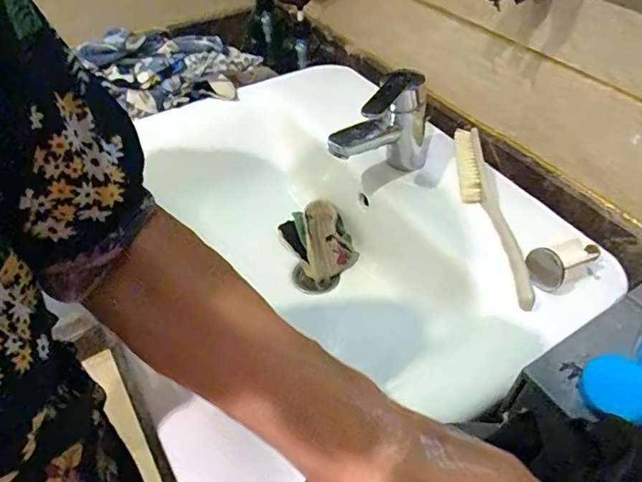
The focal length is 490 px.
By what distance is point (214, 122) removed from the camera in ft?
2.290

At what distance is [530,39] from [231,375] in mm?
494

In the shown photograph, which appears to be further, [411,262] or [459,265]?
[411,262]

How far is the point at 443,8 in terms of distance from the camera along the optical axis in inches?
24.82

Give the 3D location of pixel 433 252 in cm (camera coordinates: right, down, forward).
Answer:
(12.2, 1.3, 53.6)

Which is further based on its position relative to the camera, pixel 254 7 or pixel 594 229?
pixel 254 7

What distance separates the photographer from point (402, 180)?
1.853ft

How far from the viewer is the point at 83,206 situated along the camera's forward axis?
10.16 inches

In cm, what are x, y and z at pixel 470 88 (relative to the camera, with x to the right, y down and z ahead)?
(19.7, -20.2, 64.8)

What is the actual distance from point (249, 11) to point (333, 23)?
0.527ft

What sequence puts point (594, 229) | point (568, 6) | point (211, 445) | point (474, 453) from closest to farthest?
point (474, 453) → point (211, 445) → point (568, 6) → point (594, 229)

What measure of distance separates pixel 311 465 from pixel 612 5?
466 millimetres

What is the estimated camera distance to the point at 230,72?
714mm

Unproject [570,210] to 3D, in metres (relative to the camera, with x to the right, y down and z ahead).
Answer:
(0.279, -0.034, 0.551)

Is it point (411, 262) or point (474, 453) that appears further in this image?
point (411, 262)

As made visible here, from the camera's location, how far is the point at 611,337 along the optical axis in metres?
0.366

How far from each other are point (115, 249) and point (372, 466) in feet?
0.586

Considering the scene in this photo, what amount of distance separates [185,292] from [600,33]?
44.8 cm

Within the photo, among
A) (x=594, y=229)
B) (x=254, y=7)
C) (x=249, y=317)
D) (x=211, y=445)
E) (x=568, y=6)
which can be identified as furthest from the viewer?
(x=254, y=7)

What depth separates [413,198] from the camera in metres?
0.560

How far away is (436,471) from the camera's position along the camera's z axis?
0.205 metres

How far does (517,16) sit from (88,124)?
1.498 ft

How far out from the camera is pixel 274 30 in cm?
90.5
